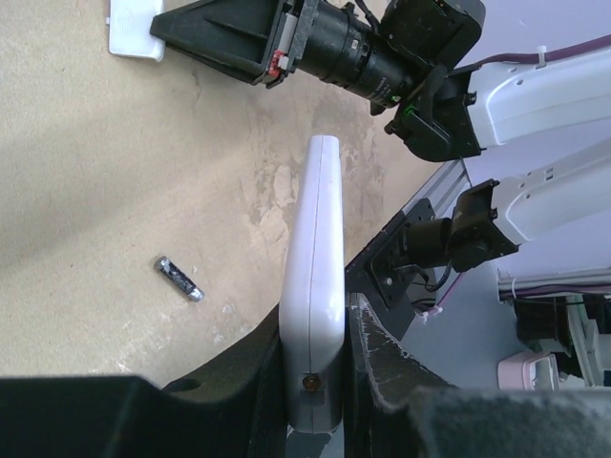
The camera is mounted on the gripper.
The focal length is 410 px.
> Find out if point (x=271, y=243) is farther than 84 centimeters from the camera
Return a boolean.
False
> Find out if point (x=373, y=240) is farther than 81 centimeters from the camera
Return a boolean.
False
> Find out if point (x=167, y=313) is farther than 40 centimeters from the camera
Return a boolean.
False
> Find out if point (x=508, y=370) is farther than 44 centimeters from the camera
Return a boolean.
True
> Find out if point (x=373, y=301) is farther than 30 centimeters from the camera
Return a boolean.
True
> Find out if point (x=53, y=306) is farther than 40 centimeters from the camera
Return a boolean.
False
